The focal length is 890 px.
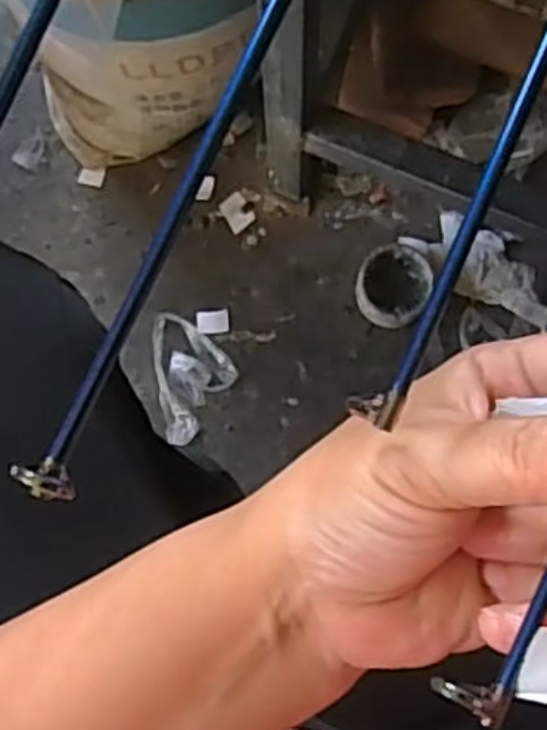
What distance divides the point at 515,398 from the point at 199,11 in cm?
65.9

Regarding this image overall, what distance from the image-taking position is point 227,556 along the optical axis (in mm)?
231

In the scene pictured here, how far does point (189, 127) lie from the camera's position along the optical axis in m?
0.97

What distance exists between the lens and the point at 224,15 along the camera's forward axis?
0.80 meters

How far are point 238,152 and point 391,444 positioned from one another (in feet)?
2.85

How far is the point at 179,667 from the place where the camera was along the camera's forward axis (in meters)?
0.23

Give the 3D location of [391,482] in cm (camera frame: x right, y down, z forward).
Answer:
(2.7, 2.7, 19.9)

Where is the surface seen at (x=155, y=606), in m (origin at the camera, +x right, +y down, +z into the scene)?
(-0.031, 0.065, 0.233)

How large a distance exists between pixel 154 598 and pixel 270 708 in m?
0.04

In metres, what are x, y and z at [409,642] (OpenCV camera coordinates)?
(0.035, 0.071, 0.219)

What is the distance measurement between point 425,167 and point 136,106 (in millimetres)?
301

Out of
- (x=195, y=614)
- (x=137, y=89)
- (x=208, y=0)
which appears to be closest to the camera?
(x=195, y=614)

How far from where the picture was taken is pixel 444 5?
3.048ft

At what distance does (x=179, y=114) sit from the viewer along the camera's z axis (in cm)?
94.4

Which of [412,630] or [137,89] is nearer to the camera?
[412,630]

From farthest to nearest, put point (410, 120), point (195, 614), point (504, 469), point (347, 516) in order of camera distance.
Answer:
point (410, 120), point (195, 614), point (347, 516), point (504, 469)

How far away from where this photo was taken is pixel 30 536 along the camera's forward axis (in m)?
0.46

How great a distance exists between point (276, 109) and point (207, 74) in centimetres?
12.2

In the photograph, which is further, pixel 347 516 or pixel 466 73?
pixel 466 73

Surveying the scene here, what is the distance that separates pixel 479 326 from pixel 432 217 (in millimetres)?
134

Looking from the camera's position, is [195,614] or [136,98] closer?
[195,614]

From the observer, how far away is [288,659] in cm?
23.0

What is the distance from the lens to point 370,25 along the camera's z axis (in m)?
0.97
